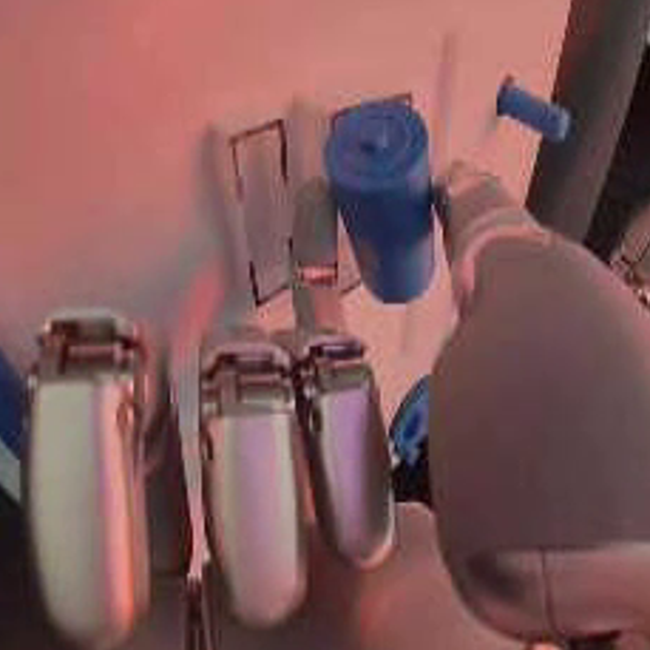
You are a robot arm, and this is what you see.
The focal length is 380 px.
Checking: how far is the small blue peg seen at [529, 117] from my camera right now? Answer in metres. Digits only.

0.180

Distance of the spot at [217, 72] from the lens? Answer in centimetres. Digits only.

10.7

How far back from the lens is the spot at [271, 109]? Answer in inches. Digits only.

4.9

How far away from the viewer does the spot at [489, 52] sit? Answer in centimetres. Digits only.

17.6

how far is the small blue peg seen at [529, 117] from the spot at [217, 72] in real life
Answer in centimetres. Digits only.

16.8

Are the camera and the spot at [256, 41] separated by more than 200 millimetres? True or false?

False

